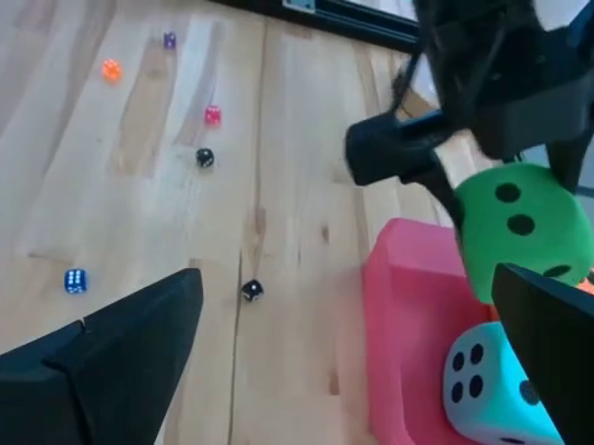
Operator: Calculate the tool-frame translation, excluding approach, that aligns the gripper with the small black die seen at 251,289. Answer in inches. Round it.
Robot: left 3 inches and down 5 inches
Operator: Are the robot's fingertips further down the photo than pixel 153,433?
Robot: no
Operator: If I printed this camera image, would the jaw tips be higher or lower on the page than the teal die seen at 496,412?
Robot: higher
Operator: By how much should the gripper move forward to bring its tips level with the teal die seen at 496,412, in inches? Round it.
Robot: 5 inches
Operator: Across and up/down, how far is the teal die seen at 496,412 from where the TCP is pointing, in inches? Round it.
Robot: right 5 inches and down 7 inches
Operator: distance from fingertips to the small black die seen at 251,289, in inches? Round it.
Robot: 10 inches
